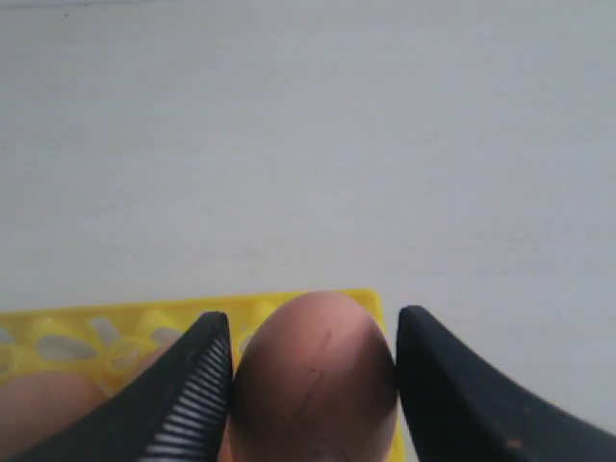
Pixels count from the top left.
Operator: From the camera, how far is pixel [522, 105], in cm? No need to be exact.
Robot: It's roughly 30 cm from the lens.
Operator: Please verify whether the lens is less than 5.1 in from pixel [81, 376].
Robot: No
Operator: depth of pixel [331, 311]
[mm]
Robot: Its depth is about 112 mm.
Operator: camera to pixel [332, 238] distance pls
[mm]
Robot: Somewhere near 252 mm.
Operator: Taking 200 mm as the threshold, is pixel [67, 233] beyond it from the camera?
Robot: Yes
